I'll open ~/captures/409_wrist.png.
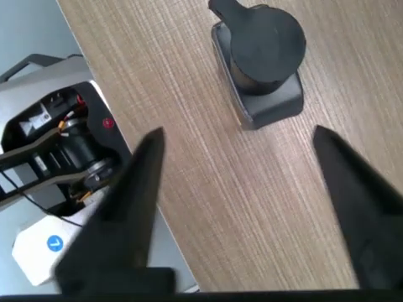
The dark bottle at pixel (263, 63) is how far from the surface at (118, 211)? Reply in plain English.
The distance separating the surface at (118, 211) and the dark bottle at pixel (263, 63) is roughly 8.6 cm.
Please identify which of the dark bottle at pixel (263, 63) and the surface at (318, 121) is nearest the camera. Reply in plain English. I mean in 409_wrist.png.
Out of the dark bottle at pixel (263, 63) and the surface at (318, 121), closest to the camera is the dark bottle at pixel (263, 63).
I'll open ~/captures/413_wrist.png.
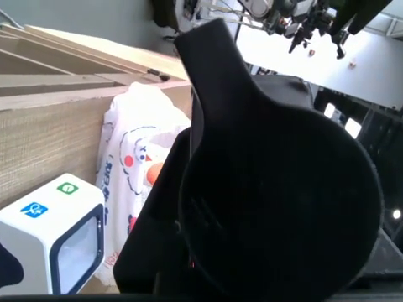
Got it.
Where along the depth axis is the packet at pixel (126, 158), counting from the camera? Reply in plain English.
The packet at pixel (126, 158) has a depth from the camera of 35.5 cm.
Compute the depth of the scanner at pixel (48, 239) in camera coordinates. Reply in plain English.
The scene depth at the scanner at pixel (48, 239) is 24.8 cm.
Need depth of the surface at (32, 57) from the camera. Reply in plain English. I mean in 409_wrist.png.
The surface at (32, 57) appears at a camera distance of 90.7 cm.
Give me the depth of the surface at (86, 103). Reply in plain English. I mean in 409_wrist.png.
The estimated depth of the surface at (86, 103) from the camera is 86.1 cm.
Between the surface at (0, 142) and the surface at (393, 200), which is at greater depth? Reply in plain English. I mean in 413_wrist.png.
Between the surface at (0, 142) and the surface at (393, 200), the more distant from the lens is the surface at (393, 200).
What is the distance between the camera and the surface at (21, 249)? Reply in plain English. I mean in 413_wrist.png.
The scene depth at the surface at (21, 249) is 25.1 cm.
